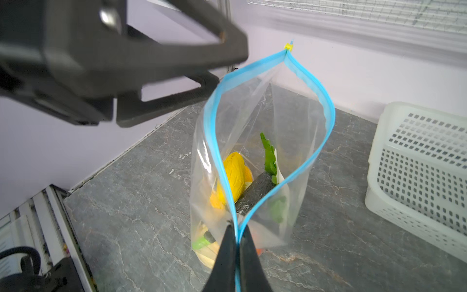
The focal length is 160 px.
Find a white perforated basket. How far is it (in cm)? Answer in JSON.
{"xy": [417, 171], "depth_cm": 38.2}
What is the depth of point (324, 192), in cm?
37.7
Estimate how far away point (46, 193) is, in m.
0.44
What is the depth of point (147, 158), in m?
0.48
